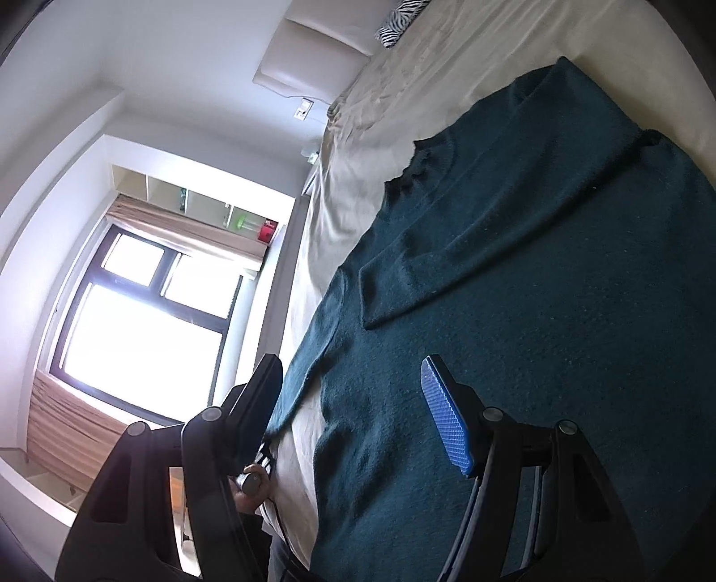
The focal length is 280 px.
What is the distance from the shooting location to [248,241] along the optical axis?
105.42 inches

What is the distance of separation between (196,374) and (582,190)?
283.1 cm

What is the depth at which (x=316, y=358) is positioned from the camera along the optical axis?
1.267 ft

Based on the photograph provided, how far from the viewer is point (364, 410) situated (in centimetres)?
25.6

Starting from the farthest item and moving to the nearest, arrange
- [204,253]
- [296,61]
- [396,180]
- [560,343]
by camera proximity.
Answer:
[204,253], [296,61], [396,180], [560,343]

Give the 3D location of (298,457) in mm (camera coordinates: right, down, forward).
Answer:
(-82, 250, 348)

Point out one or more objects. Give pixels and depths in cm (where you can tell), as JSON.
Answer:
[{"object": "dark green knitted sweater", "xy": [514, 313], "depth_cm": 15.6}, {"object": "beige bed sheet", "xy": [394, 90]}, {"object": "zebra-print pillow", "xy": [402, 17]}, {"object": "bright window", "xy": [143, 331]}]

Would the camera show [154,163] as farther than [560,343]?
Yes

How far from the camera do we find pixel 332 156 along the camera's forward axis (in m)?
0.979

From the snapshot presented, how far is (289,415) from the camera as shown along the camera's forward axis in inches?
16.92

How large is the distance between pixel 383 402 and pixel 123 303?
9.784 feet

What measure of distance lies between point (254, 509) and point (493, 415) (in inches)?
15.52

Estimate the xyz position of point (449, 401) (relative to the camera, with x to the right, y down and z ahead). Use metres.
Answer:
(0.031, 0.038, 0.083)

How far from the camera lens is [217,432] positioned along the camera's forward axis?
0.066 m

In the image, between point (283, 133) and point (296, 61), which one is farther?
point (283, 133)

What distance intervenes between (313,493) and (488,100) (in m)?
0.523

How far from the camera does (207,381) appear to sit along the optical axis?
2270 mm

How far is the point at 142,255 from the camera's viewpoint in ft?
7.803
